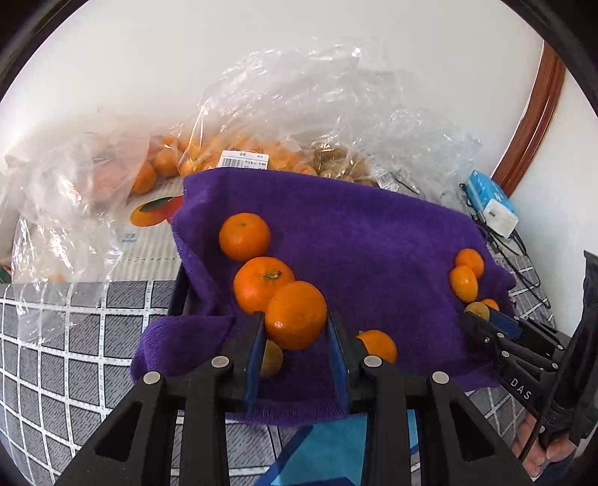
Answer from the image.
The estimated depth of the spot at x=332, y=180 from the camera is 22.4 centimeters.
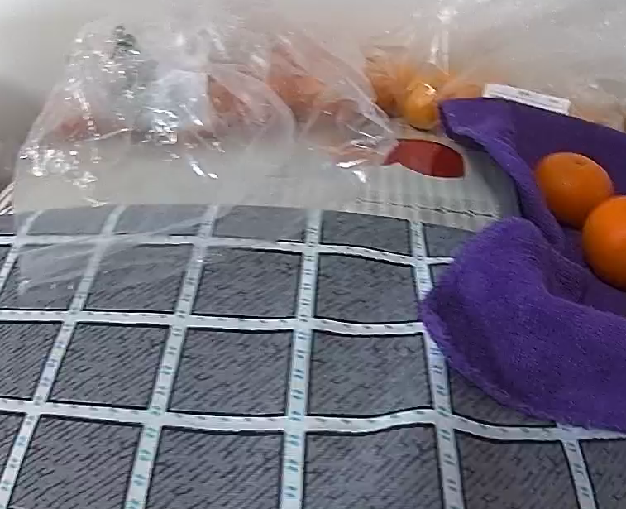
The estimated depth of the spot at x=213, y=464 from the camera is 12.5 centimeters.
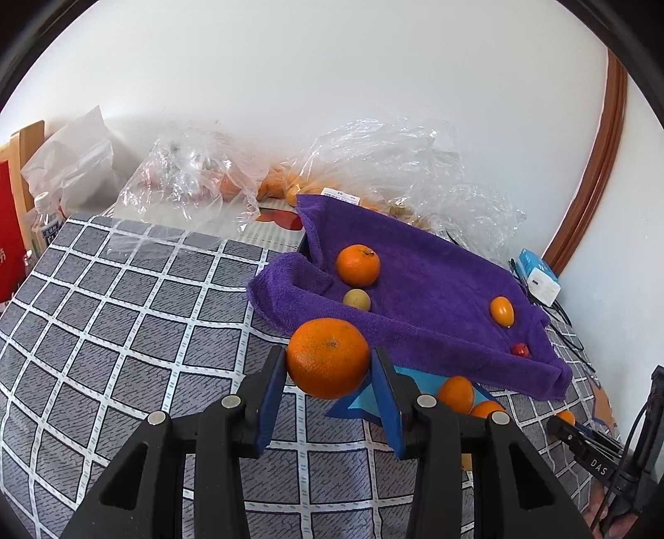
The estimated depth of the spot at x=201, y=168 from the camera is 26.5 centimeters.
